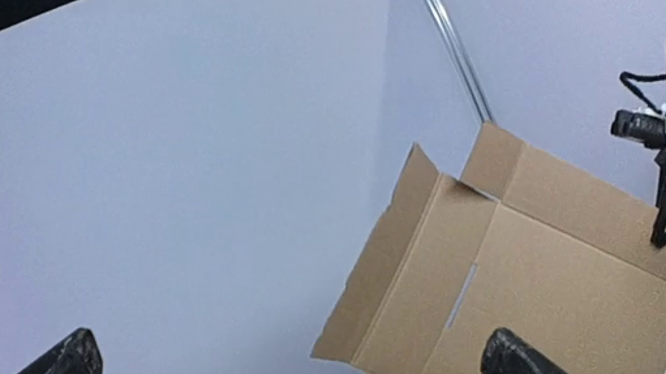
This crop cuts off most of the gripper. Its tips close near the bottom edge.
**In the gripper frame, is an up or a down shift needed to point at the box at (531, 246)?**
Down

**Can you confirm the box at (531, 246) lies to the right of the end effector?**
Yes

